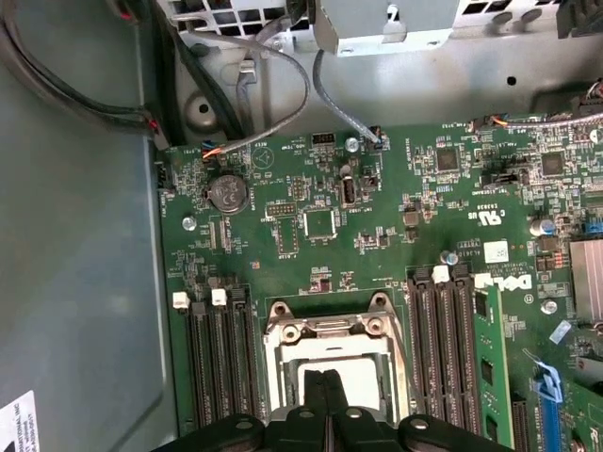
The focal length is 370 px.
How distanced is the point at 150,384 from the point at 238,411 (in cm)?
5.1

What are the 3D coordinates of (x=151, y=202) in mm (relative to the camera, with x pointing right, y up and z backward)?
(-82, 15, -203)

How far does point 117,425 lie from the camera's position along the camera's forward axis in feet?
0.498

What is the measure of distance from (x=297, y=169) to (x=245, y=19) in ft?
0.281

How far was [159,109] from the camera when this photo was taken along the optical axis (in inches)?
8.50

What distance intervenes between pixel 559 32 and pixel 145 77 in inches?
8.14

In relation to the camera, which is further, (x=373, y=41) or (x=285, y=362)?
(x=285, y=362)

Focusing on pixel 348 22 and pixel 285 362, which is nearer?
pixel 348 22

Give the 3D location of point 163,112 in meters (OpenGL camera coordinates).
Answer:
(-0.082, 0.070, -0.220)

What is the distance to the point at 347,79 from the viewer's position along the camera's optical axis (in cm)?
22.3

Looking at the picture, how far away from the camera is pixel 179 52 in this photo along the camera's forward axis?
0.732 feet

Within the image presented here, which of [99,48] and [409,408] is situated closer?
[99,48]

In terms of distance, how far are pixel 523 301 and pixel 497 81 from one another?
13.0 centimetres

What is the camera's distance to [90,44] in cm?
15.7

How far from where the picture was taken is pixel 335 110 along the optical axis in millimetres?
152

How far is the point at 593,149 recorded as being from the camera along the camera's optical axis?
20.5 cm

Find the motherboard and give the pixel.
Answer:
(378, 254)

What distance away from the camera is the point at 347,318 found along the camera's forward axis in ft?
0.661
